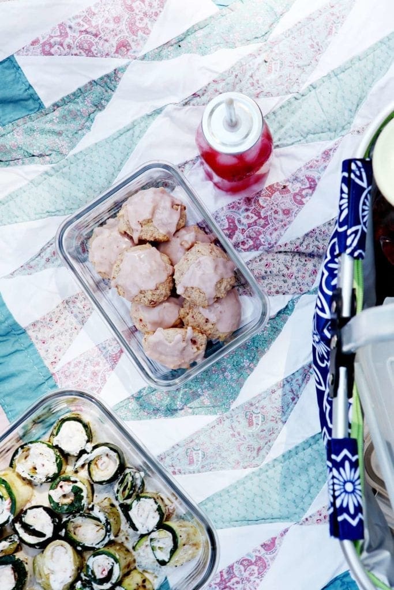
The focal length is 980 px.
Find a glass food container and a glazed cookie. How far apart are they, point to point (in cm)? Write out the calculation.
Glass food container: at (120, 306), depth ≈ 100.0 cm
Glazed cookie: at (152, 215), depth ≈ 93.2 cm
Offset in the image plane ≈ 9.5 cm
Depth offset = 100.0 - 93.2 = 6.8 cm
Straight-line distance = √(offset in the image plane² + depth offset²) = √(9.5² + 6.8²) = 11.7 cm
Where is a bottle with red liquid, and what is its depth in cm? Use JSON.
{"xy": [235, 142], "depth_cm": 91.4}
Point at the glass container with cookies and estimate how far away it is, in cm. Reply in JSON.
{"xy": [162, 275], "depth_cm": 93.0}
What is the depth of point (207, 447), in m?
0.987
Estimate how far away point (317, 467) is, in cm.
97.4
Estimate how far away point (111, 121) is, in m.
1.004
